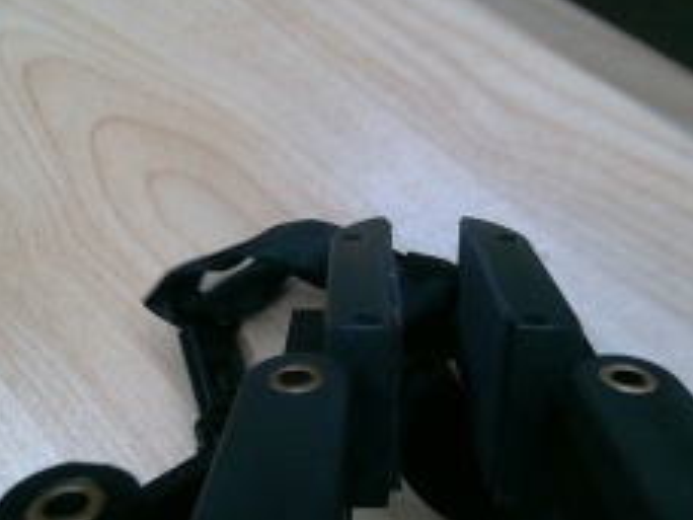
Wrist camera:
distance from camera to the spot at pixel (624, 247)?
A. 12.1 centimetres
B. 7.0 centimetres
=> A
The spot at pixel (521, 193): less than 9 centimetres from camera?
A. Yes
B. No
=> B
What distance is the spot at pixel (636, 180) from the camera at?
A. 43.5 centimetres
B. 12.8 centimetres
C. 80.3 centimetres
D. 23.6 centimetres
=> B
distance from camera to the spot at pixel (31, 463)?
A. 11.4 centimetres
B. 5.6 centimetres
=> A
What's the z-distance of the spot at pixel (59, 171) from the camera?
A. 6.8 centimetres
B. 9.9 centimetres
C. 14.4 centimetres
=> C
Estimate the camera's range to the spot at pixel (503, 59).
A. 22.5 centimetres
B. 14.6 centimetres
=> B
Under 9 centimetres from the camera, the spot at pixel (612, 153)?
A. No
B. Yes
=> A
